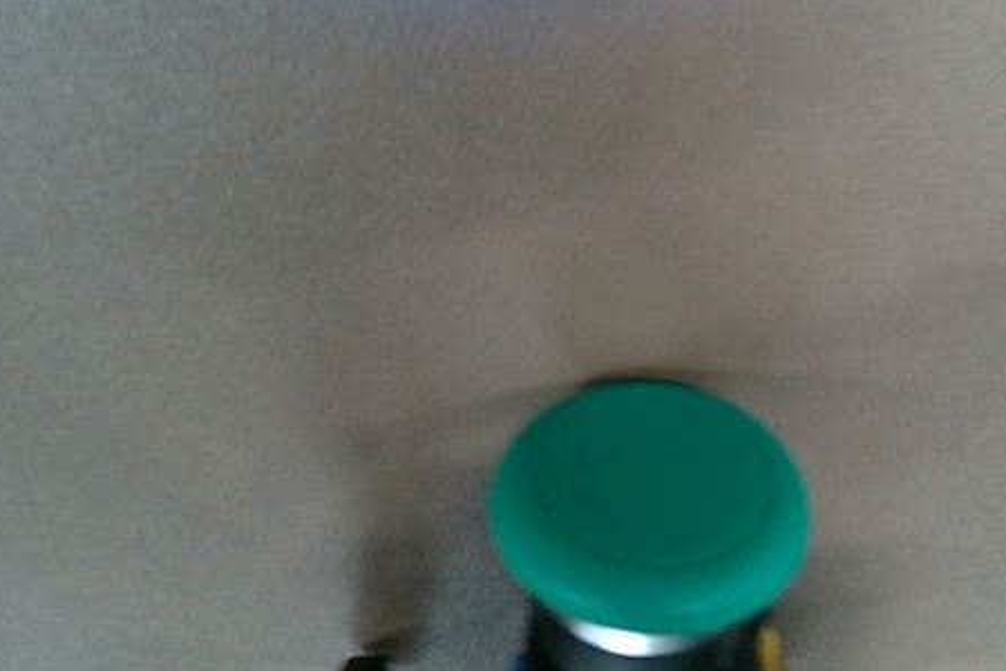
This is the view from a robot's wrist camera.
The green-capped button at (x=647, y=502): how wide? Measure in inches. 1.5 inches
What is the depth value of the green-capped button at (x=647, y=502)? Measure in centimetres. 10.5 centimetres
